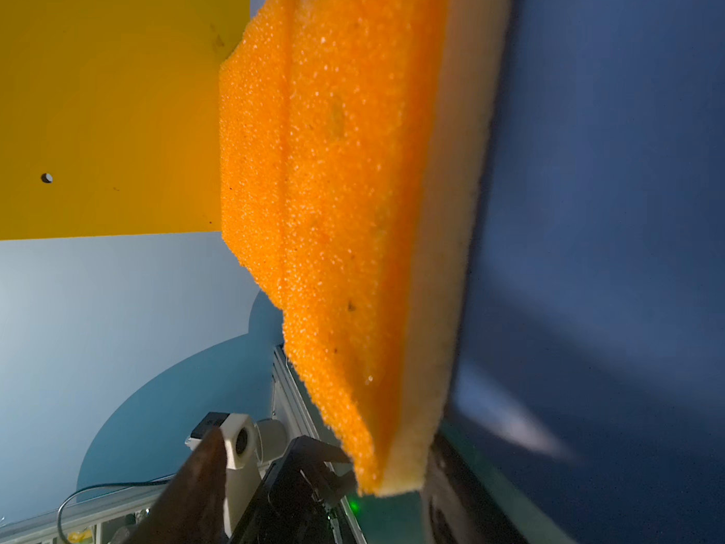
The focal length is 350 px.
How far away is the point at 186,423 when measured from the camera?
712mm

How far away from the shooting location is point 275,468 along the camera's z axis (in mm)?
321

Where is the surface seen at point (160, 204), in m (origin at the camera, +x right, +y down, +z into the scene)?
(-0.143, -0.045, 0.225)

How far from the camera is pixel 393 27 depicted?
0.211 feet

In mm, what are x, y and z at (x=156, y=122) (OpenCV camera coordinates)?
(-138, -94, 210)

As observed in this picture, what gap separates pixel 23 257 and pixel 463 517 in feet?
2.056

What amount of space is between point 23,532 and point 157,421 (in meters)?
0.290

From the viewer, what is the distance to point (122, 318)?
1.800 feet

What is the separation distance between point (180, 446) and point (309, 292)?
0.803 meters

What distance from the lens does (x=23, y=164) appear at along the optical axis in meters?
0.180

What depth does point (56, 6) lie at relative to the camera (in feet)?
0.550

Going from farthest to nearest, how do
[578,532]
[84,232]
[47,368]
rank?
[47,368] → [84,232] → [578,532]

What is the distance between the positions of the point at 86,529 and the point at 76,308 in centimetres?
48.8

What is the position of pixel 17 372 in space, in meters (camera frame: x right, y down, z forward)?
(-0.552, 0.152, 0.499)

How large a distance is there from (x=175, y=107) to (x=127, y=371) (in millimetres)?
558

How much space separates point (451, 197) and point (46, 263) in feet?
2.026

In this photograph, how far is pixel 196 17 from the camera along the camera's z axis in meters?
0.206

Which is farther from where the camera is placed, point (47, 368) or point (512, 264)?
point (47, 368)

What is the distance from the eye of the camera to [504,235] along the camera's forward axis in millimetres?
75

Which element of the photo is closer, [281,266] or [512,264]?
[512,264]

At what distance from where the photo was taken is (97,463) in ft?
2.118

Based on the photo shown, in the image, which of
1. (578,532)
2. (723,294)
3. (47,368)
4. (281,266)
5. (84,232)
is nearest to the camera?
(723,294)

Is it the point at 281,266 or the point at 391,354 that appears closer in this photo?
the point at 391,354
